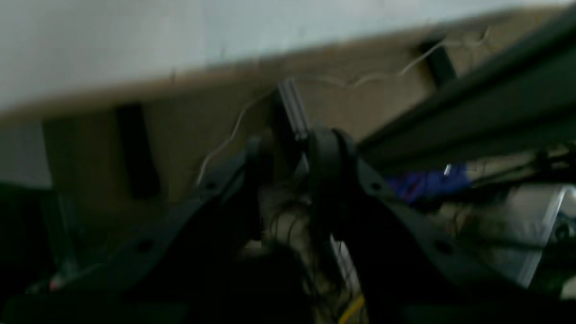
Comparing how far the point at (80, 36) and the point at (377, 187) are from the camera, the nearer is the point at (377, 187).
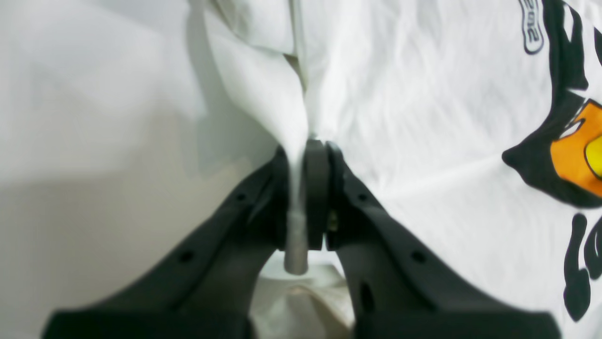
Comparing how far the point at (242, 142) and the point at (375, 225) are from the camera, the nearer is the point at (375, 225).
